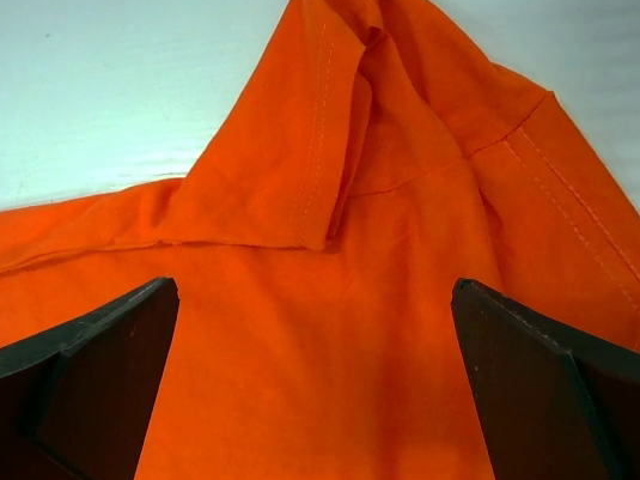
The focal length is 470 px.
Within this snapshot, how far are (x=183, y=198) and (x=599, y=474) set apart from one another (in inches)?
8.24

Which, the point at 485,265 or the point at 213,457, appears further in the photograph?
the point at 213,457

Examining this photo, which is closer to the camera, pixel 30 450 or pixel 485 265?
pixel 30 450

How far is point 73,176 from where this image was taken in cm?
25.8

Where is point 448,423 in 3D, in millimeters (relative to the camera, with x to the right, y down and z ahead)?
(57, 81, 212)

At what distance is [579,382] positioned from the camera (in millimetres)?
77

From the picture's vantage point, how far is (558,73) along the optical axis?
20.7 centimetres

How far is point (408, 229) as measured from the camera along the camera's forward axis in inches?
8.62

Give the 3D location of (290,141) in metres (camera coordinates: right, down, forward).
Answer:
(-0.015, -0.049, 0.232)

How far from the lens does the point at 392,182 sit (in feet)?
0.725

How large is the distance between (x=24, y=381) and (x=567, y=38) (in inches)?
9.20

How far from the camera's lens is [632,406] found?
64 mm

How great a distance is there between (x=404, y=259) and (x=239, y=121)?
0.107 metres

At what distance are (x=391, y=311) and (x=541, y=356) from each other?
0.131 metres

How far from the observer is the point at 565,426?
0.082 metres

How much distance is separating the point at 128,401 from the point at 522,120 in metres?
0.189

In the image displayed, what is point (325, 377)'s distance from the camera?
0.733ft

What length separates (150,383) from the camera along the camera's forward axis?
127 mm

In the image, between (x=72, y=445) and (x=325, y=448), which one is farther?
(x=325, y=448)

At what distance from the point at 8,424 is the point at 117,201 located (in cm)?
19.3

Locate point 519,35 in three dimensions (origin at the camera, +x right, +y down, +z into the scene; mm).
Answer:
(91, -93, 211)
